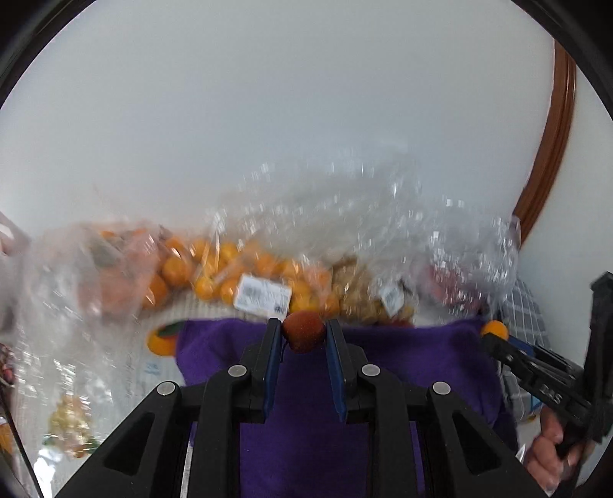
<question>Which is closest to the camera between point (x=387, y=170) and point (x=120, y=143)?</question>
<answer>point (x=120, y=143)</answer>
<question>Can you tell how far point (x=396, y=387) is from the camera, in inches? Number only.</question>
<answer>3</answer>
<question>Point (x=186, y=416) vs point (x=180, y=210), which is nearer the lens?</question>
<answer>point (x=186, y=416)</answer>
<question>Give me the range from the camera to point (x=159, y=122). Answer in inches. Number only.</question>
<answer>7</answer>
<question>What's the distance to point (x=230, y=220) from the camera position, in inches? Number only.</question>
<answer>10</answer>
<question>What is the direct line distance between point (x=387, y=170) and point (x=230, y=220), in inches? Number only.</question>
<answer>8</answer>
